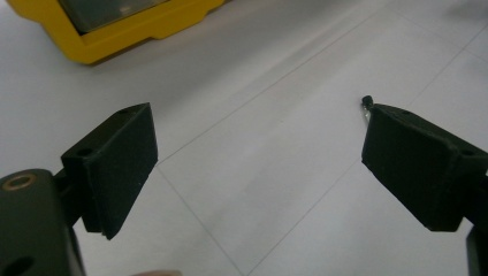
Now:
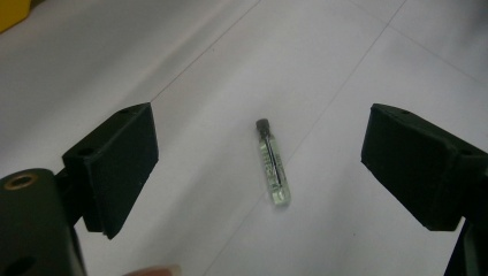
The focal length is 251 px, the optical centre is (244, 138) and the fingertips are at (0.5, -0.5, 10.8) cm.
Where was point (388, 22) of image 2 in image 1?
[463, 47]
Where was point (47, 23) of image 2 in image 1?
[214, 25]
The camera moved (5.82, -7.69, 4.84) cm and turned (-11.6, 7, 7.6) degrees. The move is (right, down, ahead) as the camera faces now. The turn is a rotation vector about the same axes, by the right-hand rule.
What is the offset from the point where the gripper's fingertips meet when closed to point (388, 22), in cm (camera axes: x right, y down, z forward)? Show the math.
In image 1: (463, 47)
Lens distortion: small
With the camera's turn undone = (463, 47) rotated by (11.6, -7, -7.6) degrees = (417, -32)
Shift in y = -32 - 22 = -54 px
Pixels from centre = -32 - 138 = -170 px
Depth = (focal length * move down - pixels from centre * move ahead) / shift = (251 * (-7.69) - (-170) * 4.84) / (-54) = (-1930.19 - (-822.8)) / (-54) = -1107.39 / (-54) = 20.5 cm
Right of the camera ~ 11.9 cm
Down from the camera ~ -9.6 cm
From the fingertips = (right, down, depth) - fingertips = (11.9, -9.6, 20.5) - (0.5, -0.5, 10.8) = (11.4, -9.1, 9.7) cm
Between the fingers? no
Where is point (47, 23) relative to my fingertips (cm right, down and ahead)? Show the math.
In image 1: (214, 25)
Lens distortion: small
With the camera's turn undone = (214, 25) rotated by (11.6, -7, -7.6) degrees = (156, -39)
Shift in x = 156 - 47 = 109 px
Pixels from centre = 156 - 244 = -88 px
Depth = (focal length * move right - pixels from centre * move ahead) / shift = (251 * 5.82 - (-88) * 4.84) / 109 = (1460.82 - (-425.92)) / 109 = 1886.74 / 109 = 17.3 cm
Right of the camera = (x - centre x) * depth / focal length = (47 - 244) * 17.3 / 251 = -13.6 cm
Down from the camera = (y - centre y) * depth / focal length = (23 - 138) * 17.3 / 251 = -7.9 cm
From the fingertips = (right, down, depth) - fingertips = (-13.6, -7.9, 17.3) - (0.5, -0.5, 10.8) = (-14.1, -7.4, 6.5) cm
Between the fingers? no
